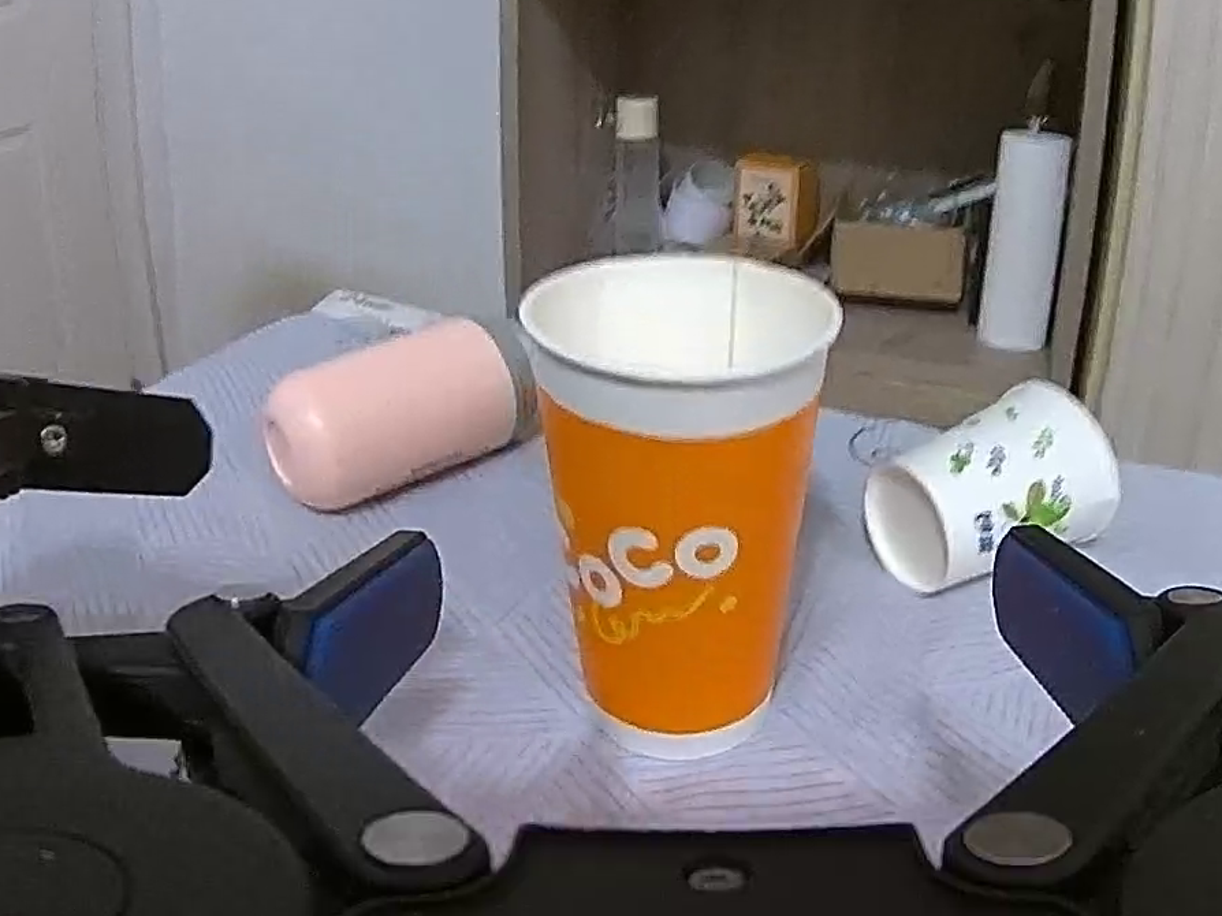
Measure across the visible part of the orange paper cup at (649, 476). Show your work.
Actual size ~ 14.2 cm
Endpoints: (605, 719), (691, 255)
Apparent size = sqrt((691 - 605)**2 + (719 - 255)**2) = 472 px
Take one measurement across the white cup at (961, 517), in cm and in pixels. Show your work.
Actual size ~ 10.0 cm
Endpoints: (883, 565), (1104, 433)
Apparent size = sqrt((1104 - 883)**2 + (565 - 433)**2) = 257 px
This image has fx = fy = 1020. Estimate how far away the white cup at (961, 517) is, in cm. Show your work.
Depth = focal length * actual size / apparent size = 1020 * 10.0 / 257 = 39.7 cm
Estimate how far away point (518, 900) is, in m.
0.052
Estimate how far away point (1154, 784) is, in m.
0.062
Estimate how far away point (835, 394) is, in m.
0.806
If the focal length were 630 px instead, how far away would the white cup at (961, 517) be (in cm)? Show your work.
Depth = focal length * actual size / apparent size = 630 * 10.0 / 257 = 24.5 cm
